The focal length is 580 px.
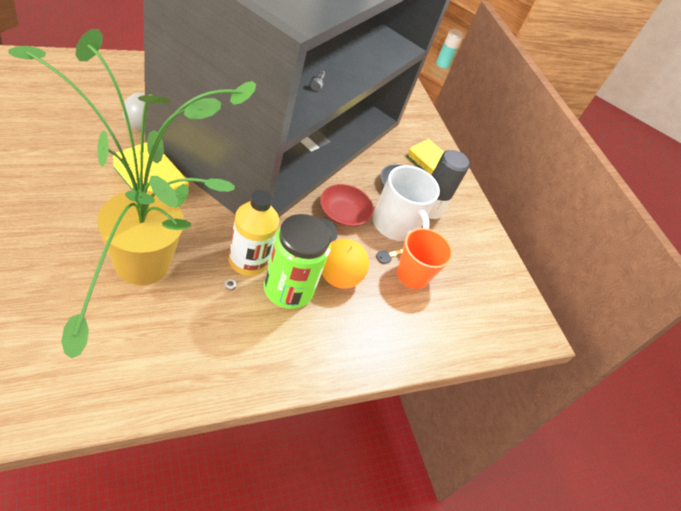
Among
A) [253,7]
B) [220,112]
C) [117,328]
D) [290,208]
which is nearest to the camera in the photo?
[253,7]

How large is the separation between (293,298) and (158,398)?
233mm

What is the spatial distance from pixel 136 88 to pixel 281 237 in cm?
53.4

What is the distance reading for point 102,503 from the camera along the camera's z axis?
4.987 feet

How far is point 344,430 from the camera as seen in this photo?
71.11 inches

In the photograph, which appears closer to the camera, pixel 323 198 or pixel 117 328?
pixel 117 328

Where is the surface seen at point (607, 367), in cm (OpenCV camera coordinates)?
(49.9, 20.9, 109.4)

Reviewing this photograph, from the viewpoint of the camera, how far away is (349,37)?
106.2 centimetres

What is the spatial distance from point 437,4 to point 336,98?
0.278m

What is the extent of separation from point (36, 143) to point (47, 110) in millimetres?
86

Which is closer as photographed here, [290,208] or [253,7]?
[253,7]

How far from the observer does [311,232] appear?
2.681ft

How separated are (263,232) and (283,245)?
0.057 metres

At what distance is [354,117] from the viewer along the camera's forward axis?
120.2 centimetres

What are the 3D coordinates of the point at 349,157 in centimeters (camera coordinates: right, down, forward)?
(1.7, -18.9, 112.4)

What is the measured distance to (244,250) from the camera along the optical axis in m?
0.873

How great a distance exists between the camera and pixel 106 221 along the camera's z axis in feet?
2.596

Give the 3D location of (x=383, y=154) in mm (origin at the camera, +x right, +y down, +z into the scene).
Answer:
(87, -204, 1181)

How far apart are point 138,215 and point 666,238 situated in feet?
2.742

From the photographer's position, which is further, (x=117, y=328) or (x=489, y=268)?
(x=489, y=268)

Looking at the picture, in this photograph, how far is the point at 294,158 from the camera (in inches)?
42.63

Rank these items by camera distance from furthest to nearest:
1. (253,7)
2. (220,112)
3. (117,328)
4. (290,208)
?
(290,208)
(220,112)
(117,328)
(253,7)

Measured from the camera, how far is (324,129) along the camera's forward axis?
1.157m
